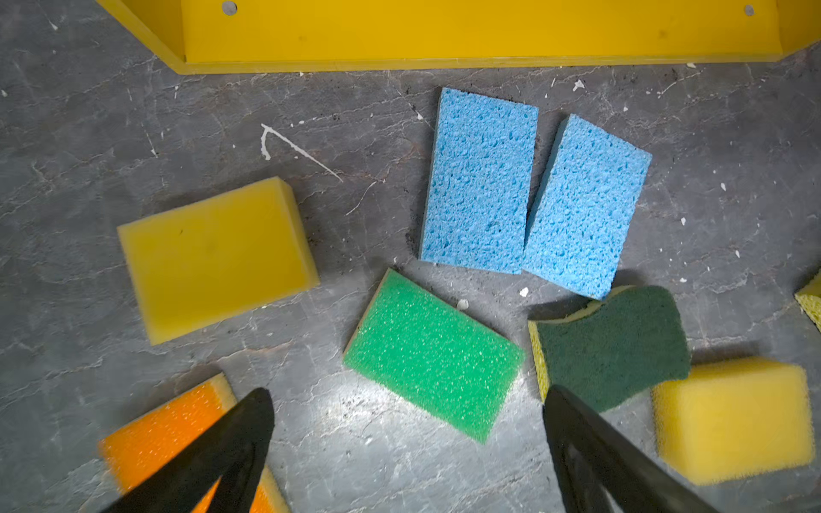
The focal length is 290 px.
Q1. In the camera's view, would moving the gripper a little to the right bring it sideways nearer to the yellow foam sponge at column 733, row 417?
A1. yes

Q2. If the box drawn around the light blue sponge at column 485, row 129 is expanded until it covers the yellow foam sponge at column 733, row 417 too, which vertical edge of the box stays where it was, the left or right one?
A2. left

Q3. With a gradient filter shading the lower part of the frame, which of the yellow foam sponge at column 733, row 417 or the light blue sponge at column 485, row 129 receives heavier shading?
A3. the yellow foam sponge

